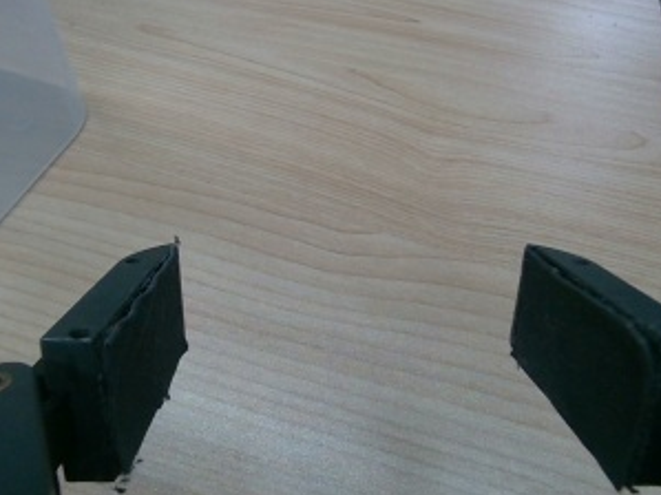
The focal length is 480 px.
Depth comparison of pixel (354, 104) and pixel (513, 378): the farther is pixel (354, 104).
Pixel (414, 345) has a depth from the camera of 159 millimeters.
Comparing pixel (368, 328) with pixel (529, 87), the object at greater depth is pixel (529, 87).
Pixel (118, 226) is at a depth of 177 millimeters.
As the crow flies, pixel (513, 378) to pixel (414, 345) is 32 millimeters.
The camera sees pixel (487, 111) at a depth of 228 millimeters.
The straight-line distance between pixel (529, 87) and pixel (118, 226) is 201 millimeters.
